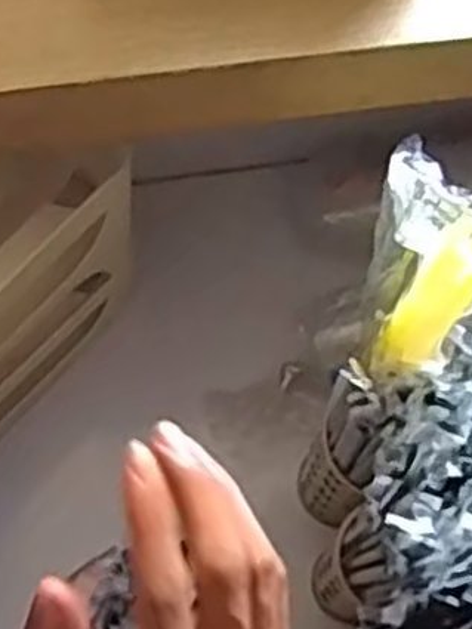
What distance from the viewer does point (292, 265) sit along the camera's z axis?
27.73 inches

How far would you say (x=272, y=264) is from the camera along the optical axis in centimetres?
70.6

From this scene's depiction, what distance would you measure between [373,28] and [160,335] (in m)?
0.319

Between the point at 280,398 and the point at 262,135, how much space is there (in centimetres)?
18.8

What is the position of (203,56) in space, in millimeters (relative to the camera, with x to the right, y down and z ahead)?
(-14, -114, 432)

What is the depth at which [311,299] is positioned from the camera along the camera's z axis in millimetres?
696

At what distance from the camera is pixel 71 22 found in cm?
44.0

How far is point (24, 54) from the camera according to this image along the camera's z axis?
0.429 meters

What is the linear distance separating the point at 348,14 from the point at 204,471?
0.722 feet

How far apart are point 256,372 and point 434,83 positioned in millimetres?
283

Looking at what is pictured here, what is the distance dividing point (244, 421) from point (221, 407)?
18 mm

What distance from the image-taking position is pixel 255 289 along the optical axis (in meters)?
0.708

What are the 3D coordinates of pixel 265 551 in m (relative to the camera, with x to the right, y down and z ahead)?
(0.010, 0.086, 0.371)

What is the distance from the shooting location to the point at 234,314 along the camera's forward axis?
2.320ft

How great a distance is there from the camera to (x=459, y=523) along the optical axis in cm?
44.3

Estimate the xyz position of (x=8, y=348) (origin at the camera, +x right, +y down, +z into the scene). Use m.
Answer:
(-0.132, 0.019, 0.566)

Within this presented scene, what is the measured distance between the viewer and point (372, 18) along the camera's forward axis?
451 millimetres

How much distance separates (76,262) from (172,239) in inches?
6.35
